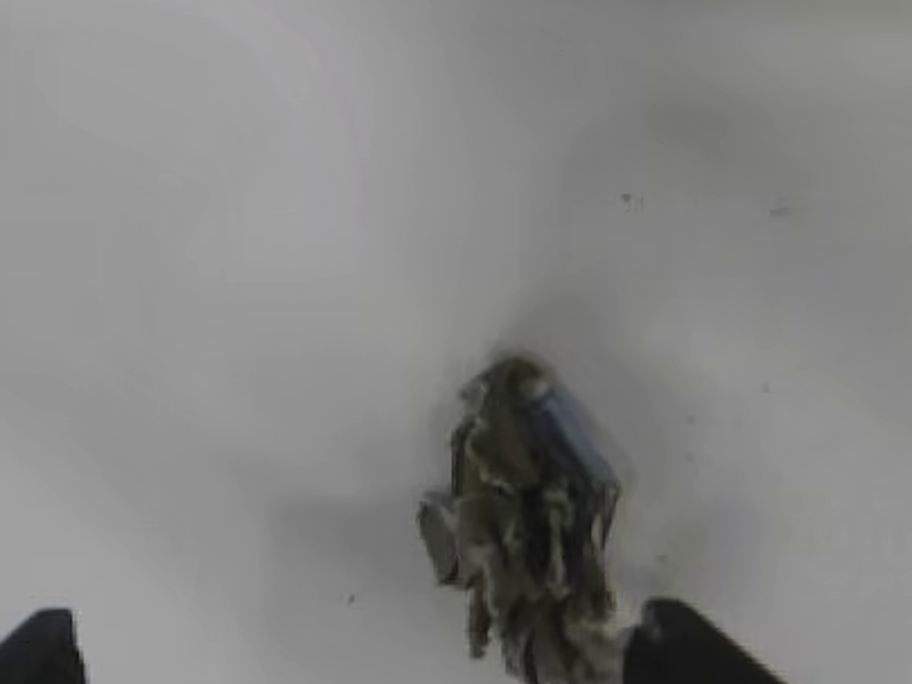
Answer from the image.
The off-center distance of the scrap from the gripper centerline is 24 millimeters right.
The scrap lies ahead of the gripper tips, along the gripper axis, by 23 millimeters.
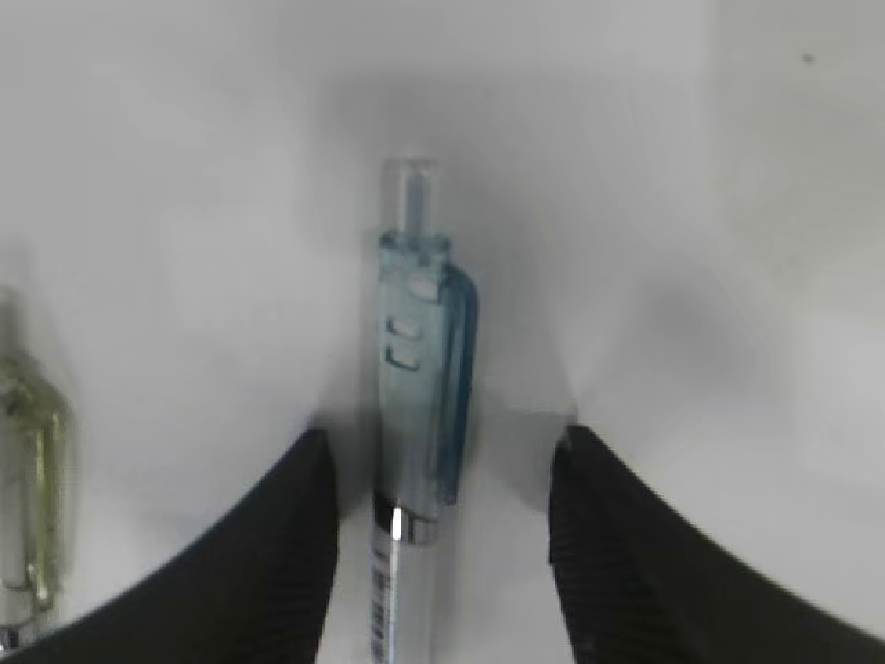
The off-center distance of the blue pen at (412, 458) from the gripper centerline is 4 millimeters left.
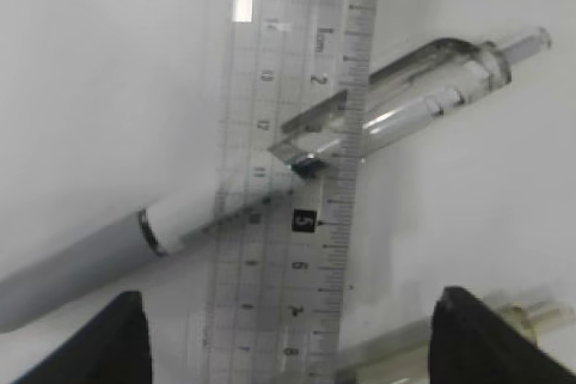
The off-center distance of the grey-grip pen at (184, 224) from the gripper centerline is 22 millimeters left.
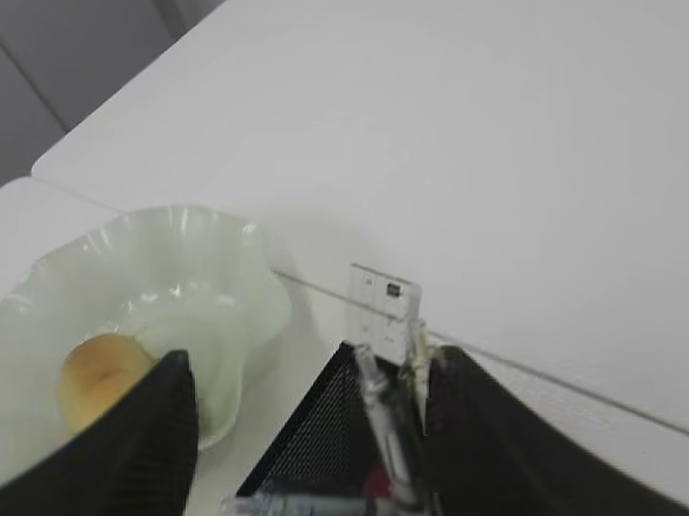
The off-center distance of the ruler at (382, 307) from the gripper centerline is 29 millimeters right.
